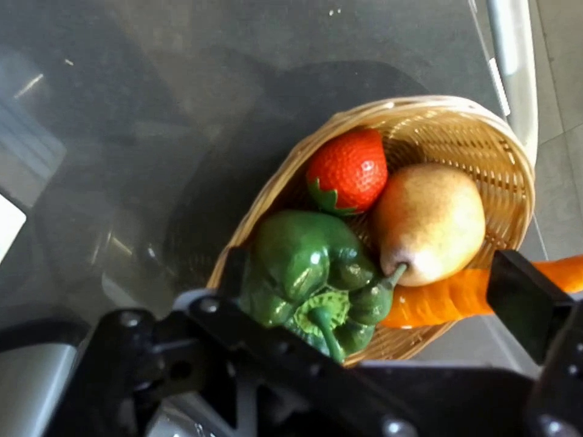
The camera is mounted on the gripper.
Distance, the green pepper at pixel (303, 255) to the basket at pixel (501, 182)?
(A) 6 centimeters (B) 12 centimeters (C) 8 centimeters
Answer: (B) 12 centimeters
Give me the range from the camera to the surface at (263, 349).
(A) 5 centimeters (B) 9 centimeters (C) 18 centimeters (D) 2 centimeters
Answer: (B) 9 centimeters
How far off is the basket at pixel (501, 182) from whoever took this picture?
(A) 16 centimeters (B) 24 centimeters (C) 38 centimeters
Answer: (B) 24 centimeters
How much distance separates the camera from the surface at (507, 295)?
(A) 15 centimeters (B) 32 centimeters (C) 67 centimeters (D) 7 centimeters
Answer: (A) 15 centimeters
